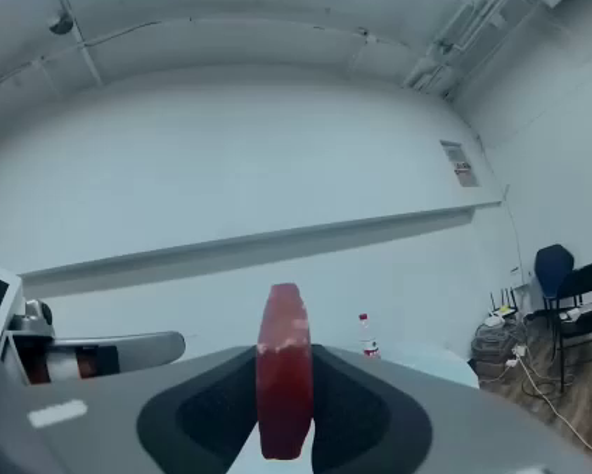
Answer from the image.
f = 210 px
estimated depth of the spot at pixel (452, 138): 211 centimetres
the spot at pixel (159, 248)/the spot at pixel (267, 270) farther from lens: the spot at pixel (267, 270)
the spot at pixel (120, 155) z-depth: 120 centimetres
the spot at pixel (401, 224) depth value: 177 centimetres
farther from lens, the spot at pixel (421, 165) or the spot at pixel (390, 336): the spot at pixel (421, 165)
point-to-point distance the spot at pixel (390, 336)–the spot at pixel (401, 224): 95 centimetres
